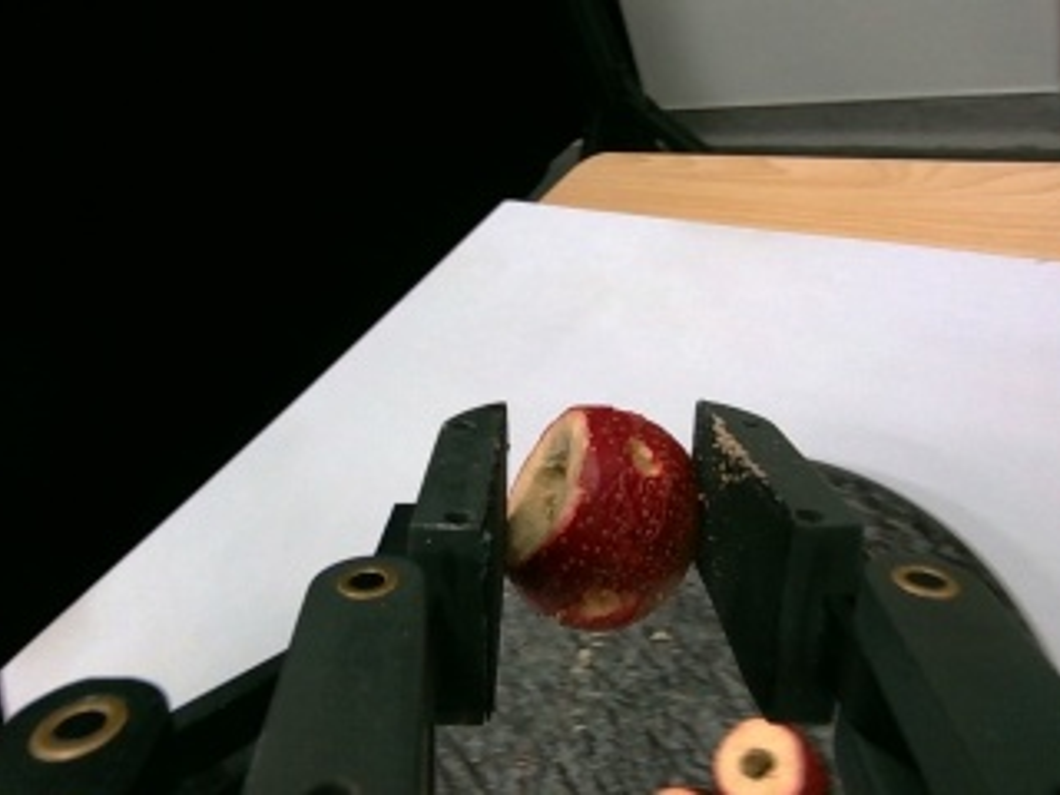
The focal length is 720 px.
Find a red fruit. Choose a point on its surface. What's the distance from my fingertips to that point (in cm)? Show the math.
Where the fingertips would meet: at (595, 438), depth ≈ 11.2 cm
Red fruit: at (604, 505), depth ≈ 8.8 cm
Forward = object depth − fingertip depth = 8.8 − 11.2 = -2.4 cm
Right of the fingertips ≈ -0.1 cm
Down from the fingertips ≈ 0.7 cm
Total distance = √(forward² + right² + down²) = √((-2.4)² + (-0.1)² + 0.7²) = 2.5 cm
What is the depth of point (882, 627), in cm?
6.1
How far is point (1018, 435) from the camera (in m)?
0.26
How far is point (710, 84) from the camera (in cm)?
147.8
